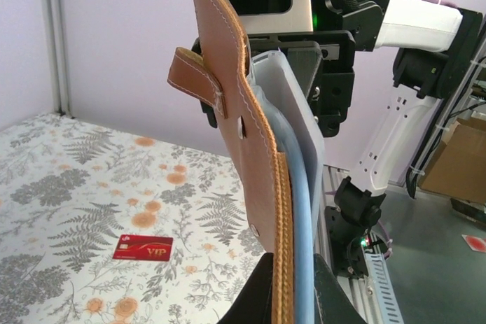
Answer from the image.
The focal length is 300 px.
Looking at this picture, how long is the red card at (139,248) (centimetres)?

8.3 cm

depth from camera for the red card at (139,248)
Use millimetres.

501 mm

